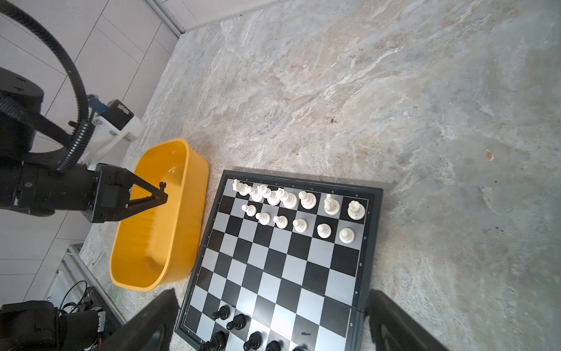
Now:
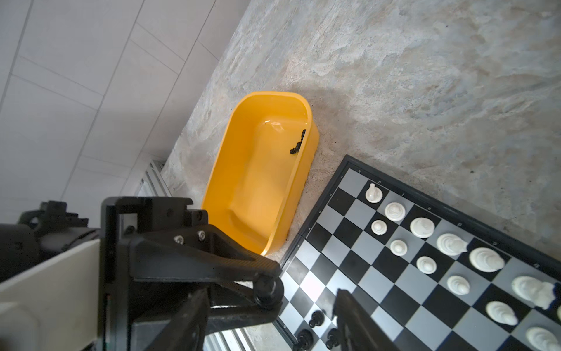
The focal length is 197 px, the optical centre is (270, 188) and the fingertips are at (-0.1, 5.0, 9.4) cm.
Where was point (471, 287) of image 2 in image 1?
[307, 223]
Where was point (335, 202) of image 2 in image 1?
[223, 207]
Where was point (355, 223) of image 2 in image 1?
[237, 215]
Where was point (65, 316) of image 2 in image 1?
out of view
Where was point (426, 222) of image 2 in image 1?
[274, 192]
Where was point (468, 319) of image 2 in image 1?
[312, 247]
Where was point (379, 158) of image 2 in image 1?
[248, 166]
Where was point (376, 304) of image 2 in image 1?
[261, 271]
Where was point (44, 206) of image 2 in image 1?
out of view
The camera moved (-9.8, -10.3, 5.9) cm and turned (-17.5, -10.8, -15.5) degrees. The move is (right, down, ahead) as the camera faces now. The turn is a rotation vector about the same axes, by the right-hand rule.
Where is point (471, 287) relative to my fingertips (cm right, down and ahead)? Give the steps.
Same point in image 1: (307, 223)
Lens distortion: small
Corrected for the turn = (307, 223) rotated by (17.5, 10.8, 15.5) degrees = (343, 177)
Disparity in x = 343 − 471 = -128 px
Pixels from centre = 343 − 270 = 73 px
Depth = (focal length × move right − pixels from centre × move ahead) / disparity = (197 × (-9.8) − 73 × 5.9) / (-128) = (-1930.6 − 430.7) / (-128) = -2361.3 / (-128) = 18.4 cm
Right of the camera ≈ 18.9 cm
Down from the camera ≈ 8.6 cm
From the fingertips = (right, down, depth) − fingertips = (18.9, 8.6, 18.4) − (-0.1, 5.0, 9.4) = (19.0, 3.6, 9.0) cm
Between the fingers? no
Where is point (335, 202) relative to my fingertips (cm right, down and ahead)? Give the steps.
Same point in image 1: (223, 207)
Lens distortion: small
Corrected for the turn = (223, 207) rotated by (17.5, 10.8, 15.5) degrees = (265, 139)
Disparity in x = 265 − 335 = -70 px
Pixels from centre = 265 − 270 = -5 px
Depth = (focal length × move right − pixels from centre × move ahead) / disparity = (197 × (-9.8) − (-5) × 5.9) / (-70) = (-1930.6 − (-29.5)) / (-70) = -1901.1 / (-70) = 27.2 cm
Right of the camera = (x − centre x) × depth / focal length = (335 − 270) × 27.2 / 197 = 9.0 cm
Down from the camera = (y − centre y) × depth / focal length = (202 − 188) × 27.2 / 197 = 1.9 cm
From the fingertips = (right, down, depth) − fingertips = (9.0, 1.9, 27.2) − (-0.1, 5.0, 9.4) = (9.1, -3.1, 17.8) cm
Between the fingers? no
